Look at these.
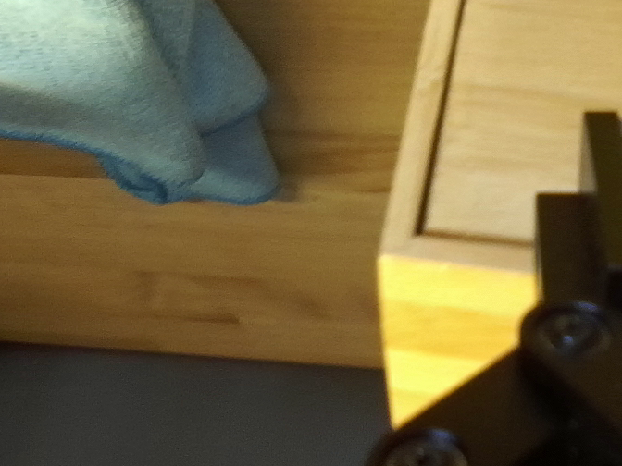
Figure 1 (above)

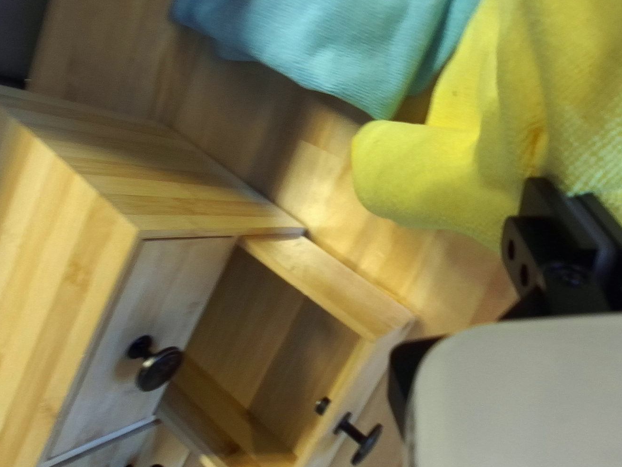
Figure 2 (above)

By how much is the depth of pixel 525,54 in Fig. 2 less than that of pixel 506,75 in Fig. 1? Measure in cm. 7.4 cm
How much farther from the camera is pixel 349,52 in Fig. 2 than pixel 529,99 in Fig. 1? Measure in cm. 13.0 cm
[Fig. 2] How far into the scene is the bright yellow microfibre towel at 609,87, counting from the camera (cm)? 11.5 cm
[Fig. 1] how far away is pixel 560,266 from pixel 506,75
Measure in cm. 9.6 cm
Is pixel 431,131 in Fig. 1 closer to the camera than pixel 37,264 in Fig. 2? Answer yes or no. yes
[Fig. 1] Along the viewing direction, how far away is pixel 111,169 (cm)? 44.2 cm
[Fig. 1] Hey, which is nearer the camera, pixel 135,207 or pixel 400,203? pixel 400,203
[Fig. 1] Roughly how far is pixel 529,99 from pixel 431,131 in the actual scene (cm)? 2.3 cm
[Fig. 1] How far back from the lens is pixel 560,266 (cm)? 11.5 cm
